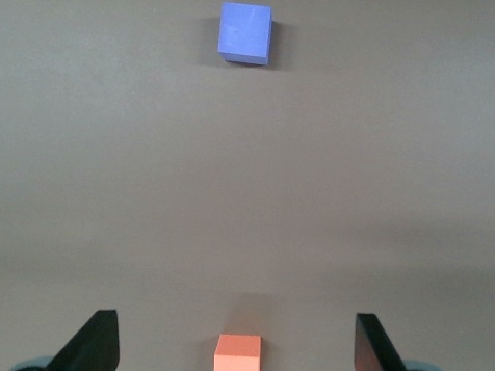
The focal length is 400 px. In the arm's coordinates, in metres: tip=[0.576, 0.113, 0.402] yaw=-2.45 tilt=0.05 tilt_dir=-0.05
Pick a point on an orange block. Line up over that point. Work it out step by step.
Orange block: at (237, 368)
Spot straight below the gripper: (266, 192)
Gap right in the picture ≈ -0.039 m
Gap up in the picture ≈ -0.231 m
Picture right, in the arm's axes = (cos(yaw), sin(yaw)) = (cos(-2.45), sin(-2.45)) = (-0.770, -0.638)
Picture up, in the arm's axes = (-sin(yaw), cos(yaw)) = (0.638, -0.770)
Move = gap right · picture right + gap up · picture up = -0.039 · (-0.770, -0.638) + (-0.231) · (0.638, -0.770) = (-0.117, 0.203) m
Target = tip + move = (0.576, 0.113) + (-0.117, 0.203) = (0.459, 0.316) m
Length of the move = √((-0.117)² + 0.203²) = 0.234 m
Lined up already (within 0.02 m)? 0.234 ≥ 0.02, so no
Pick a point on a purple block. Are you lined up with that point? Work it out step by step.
Purple block: at (245, 32)
Spot straight below the gripper: (266, 192)
Gap right in the picture ≈ -0.021 m
Gap up in the picture ≈ 0.204 m
Picture right, in the arm's axes = (cos(yaw), sin(yaw)) = (cos(-2.45), sin(-2.45)) = (-0.770, -0.638)
Picture up, in the arm's axes = (-sin(yaw), cos(yaw)) = (0.638, -0.770)
Move = gap right · picture right + gap up · picture up = -0.021 · (-0.770, -0.638) + 0.204 · (0.638, -0.770) = (0.146, -0.144) m
Target = tip + move = (0.576, 0.113) + (0.146, -0.144) = (0.722, -0.031) m
Length of the move = √(0.146² + (-0.144)²) = 0.205 m
Lined up (within 0.02 m)? 0.205 ≥ 0.02, so no
